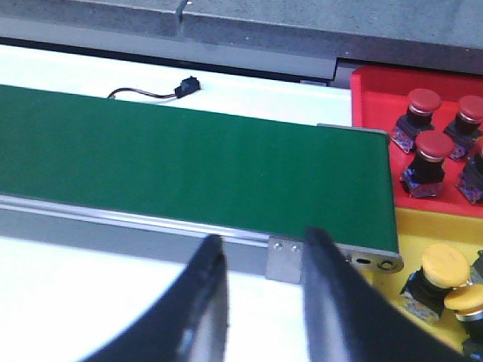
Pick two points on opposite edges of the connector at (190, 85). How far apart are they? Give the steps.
True size ≈ 3.7 cm
Edges: (175, 92), (199, 81)
Size in the image = √((199 − 175)² + (92 − 81)²) = 26 px
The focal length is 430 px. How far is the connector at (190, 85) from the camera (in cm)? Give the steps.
Depth = focal length × true size / size in the image = 430 × 3.7 / 26 = 61.2 cm
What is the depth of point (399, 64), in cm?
60.5
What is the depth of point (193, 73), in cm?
64.9
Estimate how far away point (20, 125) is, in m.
0.45
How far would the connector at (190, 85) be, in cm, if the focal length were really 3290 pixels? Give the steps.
Depth = focal length × true size / size in the image = 3290 × 3.7 / 26 = 468.2 cm
